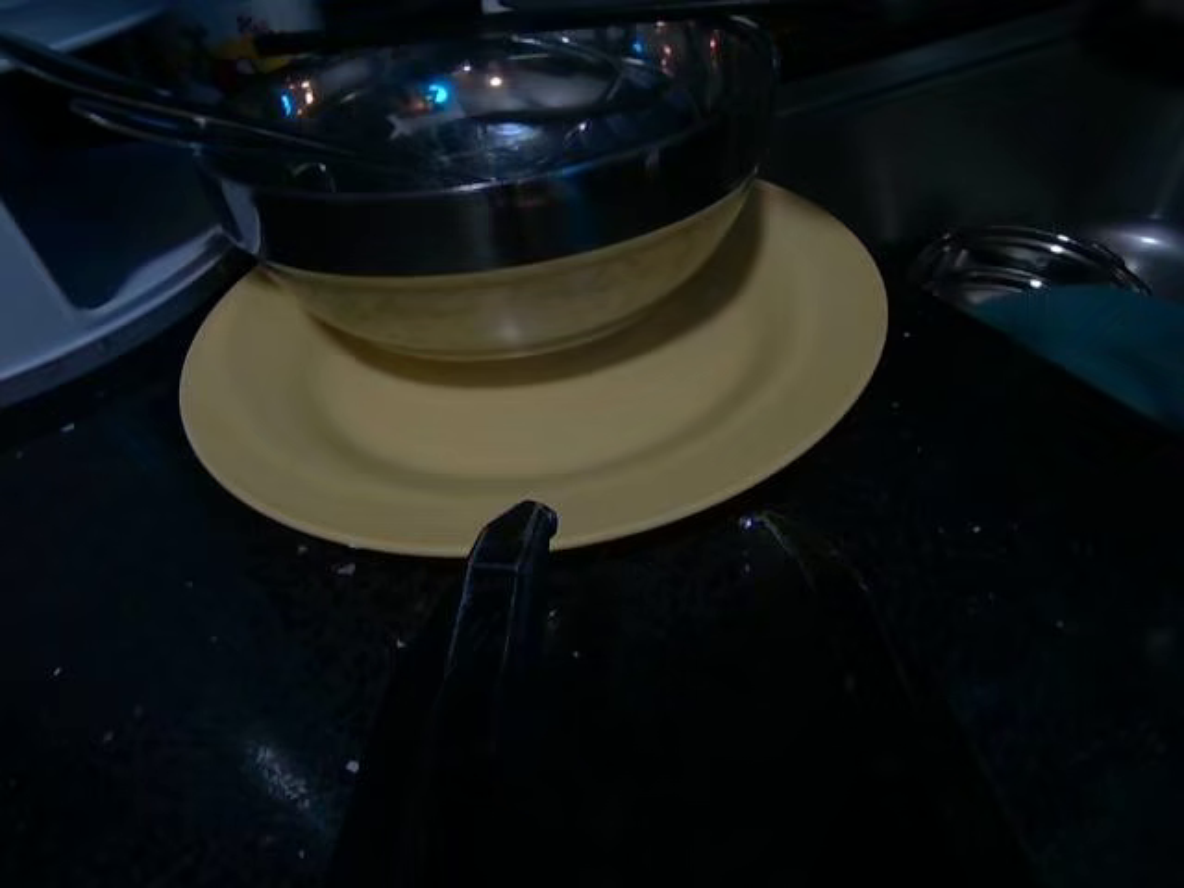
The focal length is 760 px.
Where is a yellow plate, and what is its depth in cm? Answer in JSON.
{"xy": [635, 430], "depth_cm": 20.6}
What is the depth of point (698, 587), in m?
0.169
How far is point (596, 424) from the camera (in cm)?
21.0
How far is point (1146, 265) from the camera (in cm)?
52.4
